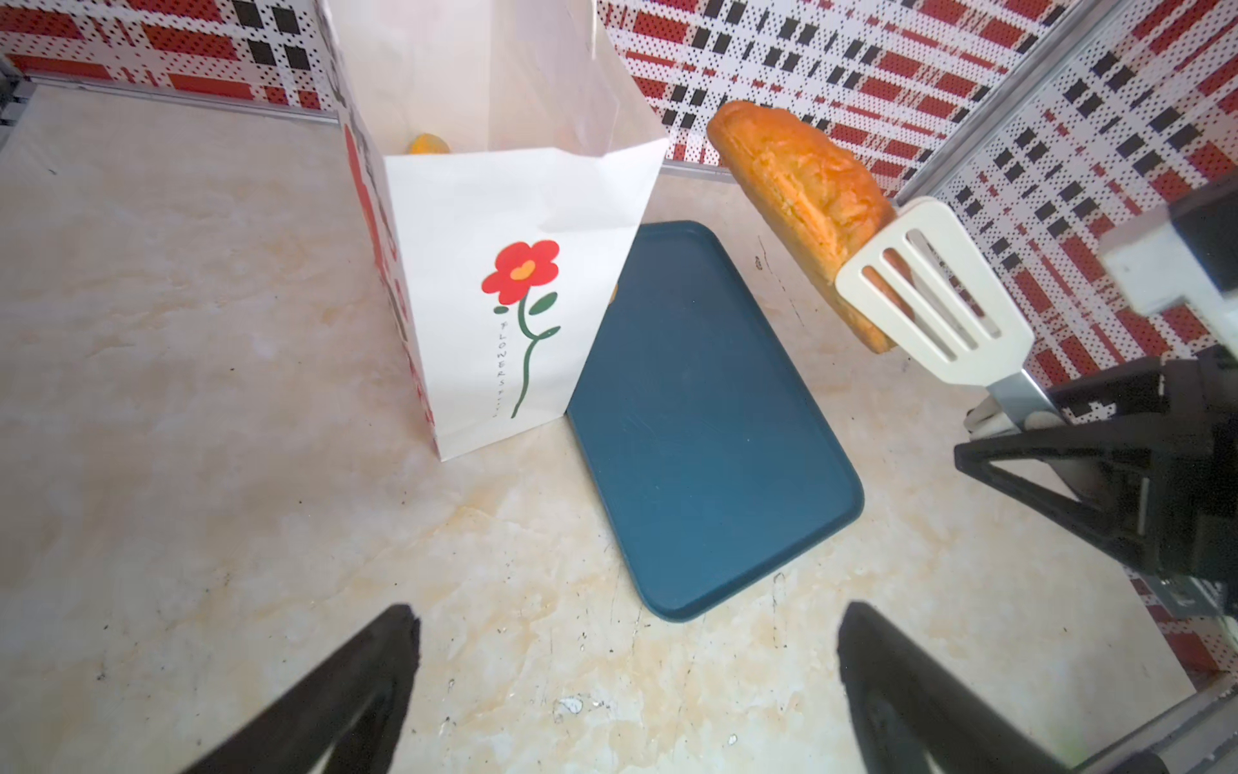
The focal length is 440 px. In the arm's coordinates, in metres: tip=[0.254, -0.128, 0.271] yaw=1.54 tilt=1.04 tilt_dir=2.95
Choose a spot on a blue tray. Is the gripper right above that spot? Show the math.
Blue tray: pixel (703, 436)
Where the gripper would land: (523, 661)
Error right in the image ≈ 0.154 m
Error up in the image ≈ 0.179 m
Image right, in the arm's axes = (cos(yaw), sin(yaw)) = (cos(1.54), sin(1.54)) = (0.031, 1.000)
Image up, in the arm's axes = (-sin(yaw), cos(yaw)) = (-1.000, 0.031)
Move = error right * image right + error up * image up = 0.154 * (0.031, 1.000) + 0.179 * (-1.000, 0.031) = (-0.174, 0.160) m
Goal = tip + move = (0.254, -0.128) + (-0.174, 0.160) = (0.080, 0.032) m
Distance to move = sqrt((-0.174)^2 + 0.160^2) = 0.236 m
Lined up (within 0.02 m)? 0.236 >= 0.02, so no
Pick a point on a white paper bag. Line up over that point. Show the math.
White paper bag: pixel (516, 302)
Where the gripper would land: (523, 661)
Error right in the image ≈ -0.036 m
Error up in the image ≈ 0.146 m
Image right, in the arm's axes = (cos(yaw), sin(yaw)) = (cos(1.54), sin(1.54)) = (0.031, 1.000)
Image up, in the arm's axes = (-sin(yaw), cos(yaw)) = (-1.000, 0.031)
Move = error right * image right + error up * image up = -0.036 * (0.031, 1.000) + 0.146 * (-1.000, 0.031) = (-0.147, -0.031) m
Goal = tip + move = (0.254, -0.128) + (-0.147, -0.031) = (0.107, -0.159) m
Distance to move = sqrt((-0.147)^2 + (-0.031)^2) = 0.150 m
Lined up before the move (within 0.02 m)? 0.150 >= 0.02, so no
